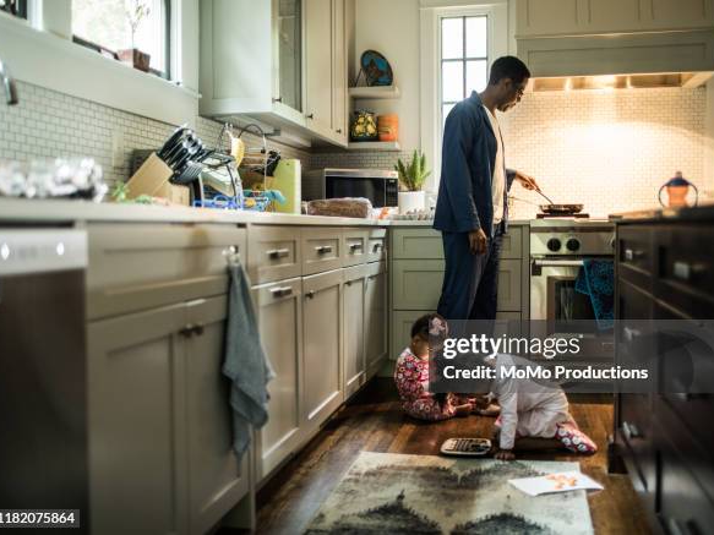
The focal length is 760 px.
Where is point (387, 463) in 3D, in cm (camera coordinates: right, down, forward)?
(12, 74, 286)

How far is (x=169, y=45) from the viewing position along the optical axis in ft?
10.7

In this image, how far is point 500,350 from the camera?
13.8 feet

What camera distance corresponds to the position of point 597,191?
4.77m

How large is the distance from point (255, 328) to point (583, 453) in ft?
5.20

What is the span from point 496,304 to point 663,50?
175cm

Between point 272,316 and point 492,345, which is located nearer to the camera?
point 272,316

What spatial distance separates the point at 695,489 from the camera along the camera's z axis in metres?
1.48

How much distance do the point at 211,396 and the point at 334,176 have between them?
2800mm

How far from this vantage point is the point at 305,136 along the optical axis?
4517 mm

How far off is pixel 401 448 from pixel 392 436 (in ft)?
0.63

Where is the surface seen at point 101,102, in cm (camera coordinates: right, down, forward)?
(-89, -58, 264)

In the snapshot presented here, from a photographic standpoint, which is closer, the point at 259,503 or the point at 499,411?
the point at 259,503

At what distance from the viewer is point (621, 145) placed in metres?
4.73

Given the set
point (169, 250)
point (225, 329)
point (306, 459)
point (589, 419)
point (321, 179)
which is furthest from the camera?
point (321, 179)

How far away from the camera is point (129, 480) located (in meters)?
1.55

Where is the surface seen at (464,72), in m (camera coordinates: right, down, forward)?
(0.71, -1.29, 4.99)

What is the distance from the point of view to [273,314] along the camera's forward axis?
2433mm

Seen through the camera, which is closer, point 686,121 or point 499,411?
point 499,411

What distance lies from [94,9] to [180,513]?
6.02 ft

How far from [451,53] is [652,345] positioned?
3.43m

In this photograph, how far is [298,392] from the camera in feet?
8.78

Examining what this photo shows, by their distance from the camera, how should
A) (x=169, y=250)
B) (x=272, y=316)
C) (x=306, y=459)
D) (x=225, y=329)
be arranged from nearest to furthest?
(x=169, y=250) < (x=225, y=329) < (x=272, y=316) < (x=306, y=459)
